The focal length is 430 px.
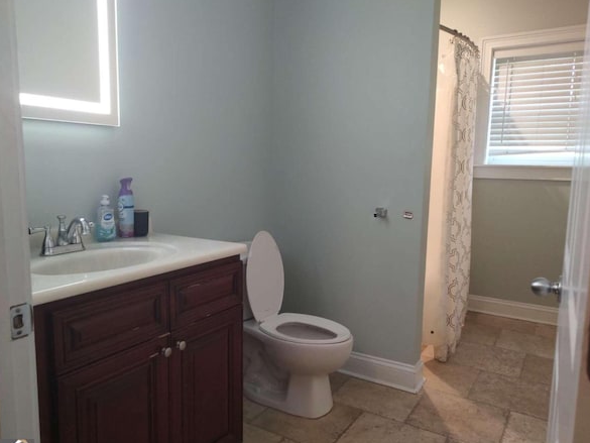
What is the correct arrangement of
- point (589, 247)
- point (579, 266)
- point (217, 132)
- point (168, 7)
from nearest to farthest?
point (589, 247)
point (579, 266)
point (168, 7)
point (217, 132)

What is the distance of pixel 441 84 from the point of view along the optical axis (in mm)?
2738

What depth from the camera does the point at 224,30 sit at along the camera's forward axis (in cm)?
225

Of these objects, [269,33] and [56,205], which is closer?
[56,205]

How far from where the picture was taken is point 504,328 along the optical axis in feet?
11.1

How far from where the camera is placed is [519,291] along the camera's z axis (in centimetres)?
358

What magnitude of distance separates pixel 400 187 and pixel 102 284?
1.68 meters

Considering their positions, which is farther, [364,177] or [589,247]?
[364,177]

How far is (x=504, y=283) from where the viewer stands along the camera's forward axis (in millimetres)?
3626

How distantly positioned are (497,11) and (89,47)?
312 cm

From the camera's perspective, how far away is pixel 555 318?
11.4 ft

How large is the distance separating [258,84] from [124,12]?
96cm

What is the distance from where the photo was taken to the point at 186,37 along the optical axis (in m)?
2.02

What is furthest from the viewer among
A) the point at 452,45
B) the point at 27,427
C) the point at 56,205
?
the point at 452,45

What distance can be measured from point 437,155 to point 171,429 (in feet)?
7.16

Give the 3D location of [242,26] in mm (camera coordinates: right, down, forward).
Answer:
(-295, -1091, 2381)

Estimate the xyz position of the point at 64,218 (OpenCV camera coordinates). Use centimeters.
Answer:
(-84, -1, 152)

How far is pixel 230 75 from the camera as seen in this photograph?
2321 millimetres

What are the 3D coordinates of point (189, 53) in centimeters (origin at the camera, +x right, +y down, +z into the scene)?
(-51, -81, 205)

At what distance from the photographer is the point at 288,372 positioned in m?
2.23

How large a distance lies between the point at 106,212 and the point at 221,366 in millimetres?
750

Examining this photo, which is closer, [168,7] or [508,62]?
[168,7]

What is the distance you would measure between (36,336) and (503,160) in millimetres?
3546
